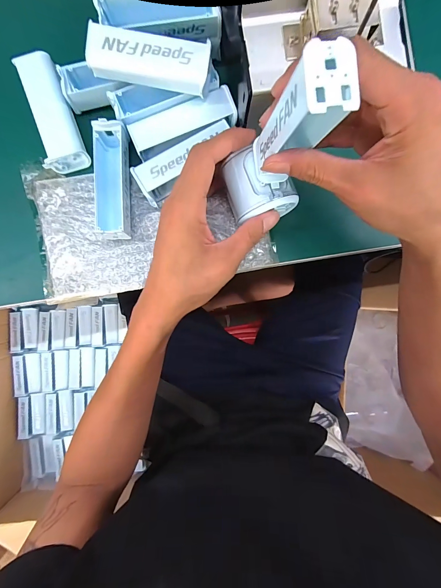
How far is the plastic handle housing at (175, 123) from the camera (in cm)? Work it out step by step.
Edges: (133, 144), (233, 102)
True size ~ 10.4 cm
Apparent size = sqrt((233 - 133)**2 + (144 - 102)**2) = 108 px
Focal length ~ 280 px
Distance = focal length * true size / apparent size = 280 * 10.4 / 108 = 27.0 cm
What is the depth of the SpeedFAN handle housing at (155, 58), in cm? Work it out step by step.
Edges: (85, 47), (209, 70)
True size ~ 10.8 cm
Apparent size = sqrt((209 - 85)**2 + (70 - 47)**2) = 126 px
Distance = focal length * true size / apparent size = 280 * 10.8 / 126 = 24.0 cm
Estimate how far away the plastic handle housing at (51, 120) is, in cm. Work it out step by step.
Edges: (31, 53), (70, 173)
True size ~ 12.1 cm
Apparent size = sqrt((70 - 31)**2 + (173 - 53)**2) = 126 px
Distance = focal length * true size / apparent size = 280 * 12.1 / 126 = 26.9 cm
